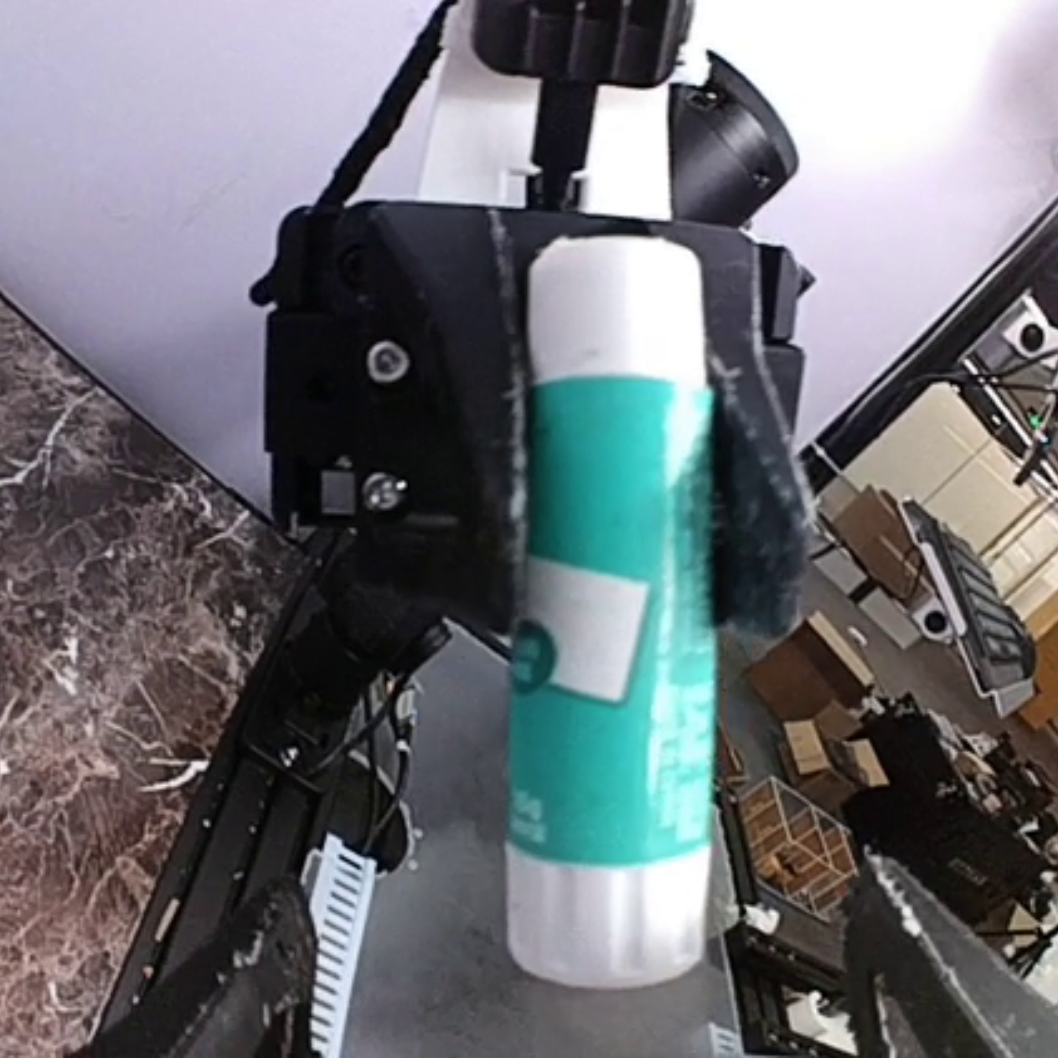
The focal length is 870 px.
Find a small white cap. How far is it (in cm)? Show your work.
Pixel: (616, 302)
Endpoints: (529, 311), (702, 311)
Span in the image = 702 - 529 = 173 px
True span ≈ 2.0 cm
Distance = focal length × true span / span in the image = 870 × 2.0 / 173 = 10.1 cm
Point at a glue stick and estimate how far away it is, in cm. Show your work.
Pixel: (611, 719)
Endpoints: (523, 610), (711, 614)
Span in the image = √((711 - 523)² + (614 - 610)²) = 188 px
True span ≈ 2.0 cm
Distance = focal length × true span / span in the image = 870 × 2.0 / 188 = 9.3 cm
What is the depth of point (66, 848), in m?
0.360
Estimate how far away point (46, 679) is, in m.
0.426
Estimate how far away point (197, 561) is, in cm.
60.5
